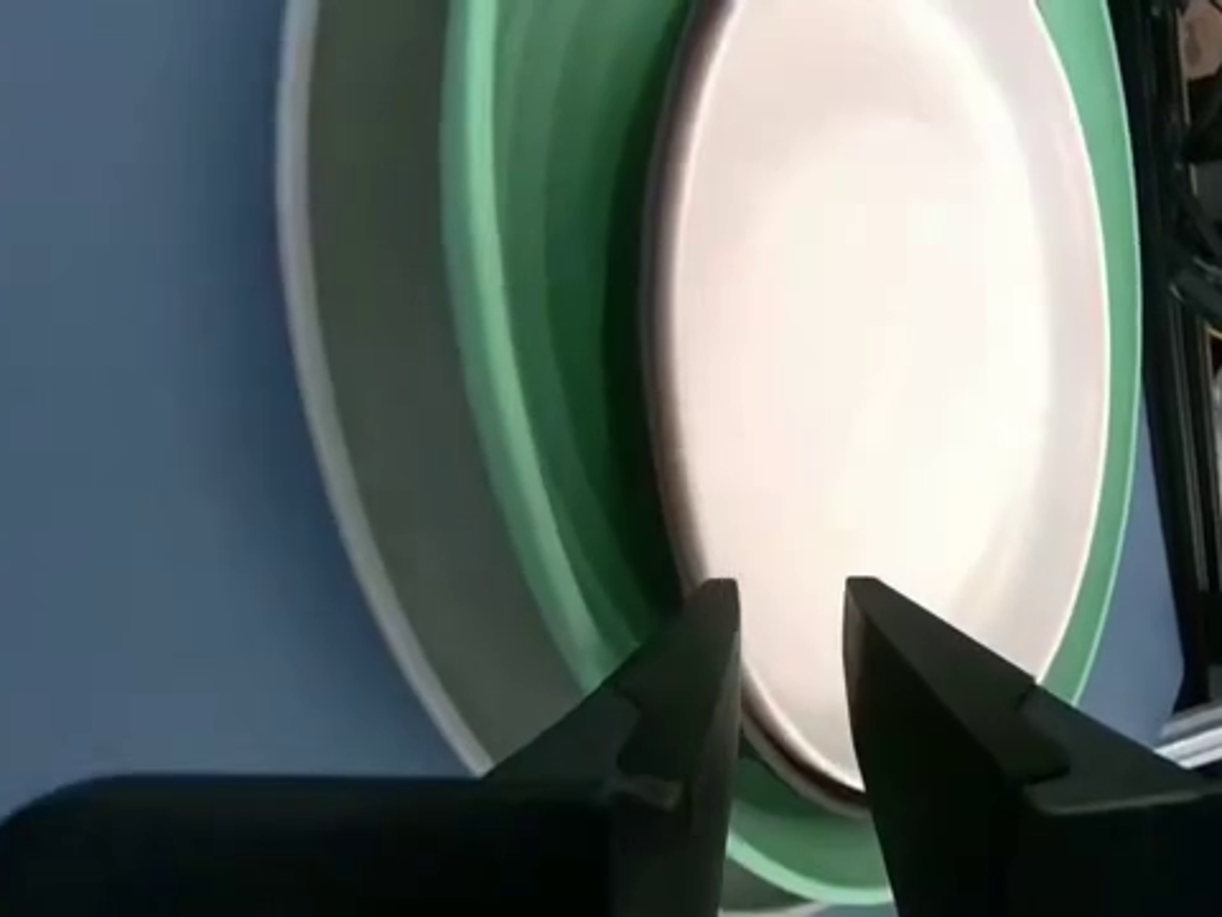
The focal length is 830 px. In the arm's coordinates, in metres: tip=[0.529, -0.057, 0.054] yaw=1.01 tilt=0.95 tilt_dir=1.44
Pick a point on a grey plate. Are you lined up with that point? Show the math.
Grey plate: at (347, 383)
Going straight down, the gripper lands at: (649, 593)
Error right in the image ≈ -0.040 m
Error up in the image ≈ 0.030 m
Image right, in the arm's axes = (cos(yaw), sin(yaw)) = (cos(1.01), sin(1.01)) = (0.532, 0.847)
Image up, in the arm's axes = (-sin(yaw), cos(yaw)) = (-0.847, 0.532)
Move = error right × image right + error up × image up = -0.040 × (0.532, 0.847) + 0.030 × (-0.847, 0.532) = (-0.047, -0.018) m
New position = tip + move = (0.529, -0.057) + (-0.047, -0.018) = (0.482, -0.075) m
Length of the move = √((-0.047)² + (-0.018)²) = 0.050 m
Lined up (within 0.02 m)? 0.050 ≥ 0.02, so no
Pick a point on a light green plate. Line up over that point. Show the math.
Light green plate: at (556, 436)
Going straight down, the gripper lands at: (649, 593)
Error right in the image ≈ -0.017 m
Error up in the image ≈ 0.023 m
Image right, in the arm's axes = (cos(yaw), sin(yaw)) = (cos(1.01), sin(1.01)) = (0.532, 0.847)
Image up, in the arm's axes = (-sin(yaw), cos(yaw)) = (-0.847, 0.532)
Move = error right × image right + error up × image up = -0.017 × (0.532, 0.847) + 0.023 × (-0.847, 0.532) = (-0.029, -0.002) m
New position = tip + move = (0.529, -0.057) + (-0.029, -0.002) = (0.500, -0.059) m
Length of the move = √((-0.029)² + (-0.002)²) = 0.029 m
Lined up already (within 0.02 m)? 0.029 ≥ 0.02, so no
